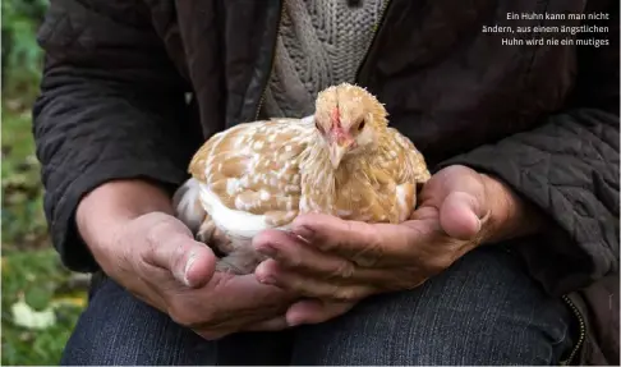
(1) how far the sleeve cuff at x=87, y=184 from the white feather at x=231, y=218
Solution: about 21 centimetres
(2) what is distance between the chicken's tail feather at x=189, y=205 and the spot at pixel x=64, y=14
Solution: about 23 centimetres
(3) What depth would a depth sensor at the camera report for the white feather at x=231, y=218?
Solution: about 116 centimetres
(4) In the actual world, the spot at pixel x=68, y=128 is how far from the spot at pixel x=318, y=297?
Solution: about 32 centimetres
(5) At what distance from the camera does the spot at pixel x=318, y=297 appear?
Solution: about 117 centimetres
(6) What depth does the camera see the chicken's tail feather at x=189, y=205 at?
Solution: about 126 centimetres
